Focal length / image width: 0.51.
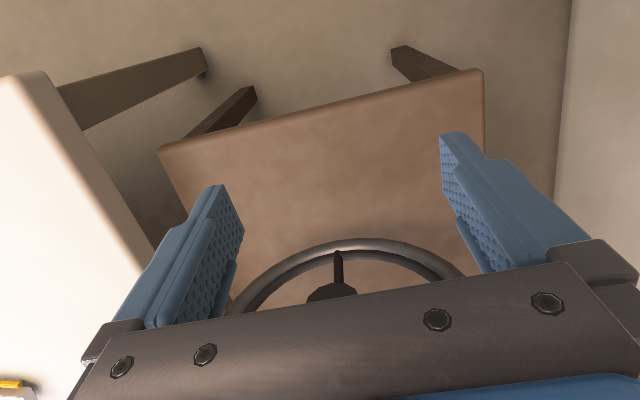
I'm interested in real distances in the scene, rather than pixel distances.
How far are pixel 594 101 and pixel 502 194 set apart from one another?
117.1cm

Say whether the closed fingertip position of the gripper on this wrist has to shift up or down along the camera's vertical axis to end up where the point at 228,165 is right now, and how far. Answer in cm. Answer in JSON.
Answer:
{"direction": "up", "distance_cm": 5.5}

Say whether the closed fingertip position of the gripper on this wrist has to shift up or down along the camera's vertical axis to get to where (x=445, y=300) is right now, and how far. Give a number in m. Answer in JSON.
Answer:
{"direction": "down", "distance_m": 0.024}

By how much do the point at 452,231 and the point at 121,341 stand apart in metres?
0.655

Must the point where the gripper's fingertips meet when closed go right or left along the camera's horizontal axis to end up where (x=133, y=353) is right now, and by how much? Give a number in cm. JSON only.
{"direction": "left", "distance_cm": 4.4}

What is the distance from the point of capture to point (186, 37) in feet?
3.431

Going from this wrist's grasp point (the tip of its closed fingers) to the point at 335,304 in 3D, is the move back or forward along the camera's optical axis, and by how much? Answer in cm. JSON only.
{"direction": "back", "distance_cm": 8.7}

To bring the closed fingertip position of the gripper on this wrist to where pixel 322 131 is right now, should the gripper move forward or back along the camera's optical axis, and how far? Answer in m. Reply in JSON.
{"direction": "forward", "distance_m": 0.410}

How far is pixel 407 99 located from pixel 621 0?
71.9 centimetres

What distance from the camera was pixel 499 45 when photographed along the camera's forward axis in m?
1.034

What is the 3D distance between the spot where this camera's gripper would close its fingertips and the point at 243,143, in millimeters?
455

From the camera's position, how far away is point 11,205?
473mm

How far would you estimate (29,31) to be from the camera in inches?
41.31

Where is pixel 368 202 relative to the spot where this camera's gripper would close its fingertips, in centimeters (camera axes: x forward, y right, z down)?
(47.4, 8.4, 1.1)

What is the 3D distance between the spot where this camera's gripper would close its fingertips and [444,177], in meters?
0.048

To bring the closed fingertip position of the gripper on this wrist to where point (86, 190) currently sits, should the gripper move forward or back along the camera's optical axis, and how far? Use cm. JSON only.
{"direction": "forward", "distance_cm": 30.9}

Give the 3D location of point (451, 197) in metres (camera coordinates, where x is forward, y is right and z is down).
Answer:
(0.139, 0.054, -0.001)

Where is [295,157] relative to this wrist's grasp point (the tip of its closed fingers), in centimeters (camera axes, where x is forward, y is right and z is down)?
(43.4, -4.9, -6.8)

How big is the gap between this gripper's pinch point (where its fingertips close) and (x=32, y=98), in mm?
451

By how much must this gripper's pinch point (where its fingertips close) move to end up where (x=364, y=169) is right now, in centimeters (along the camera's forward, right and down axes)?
(44.2, 7.2, -4.8)
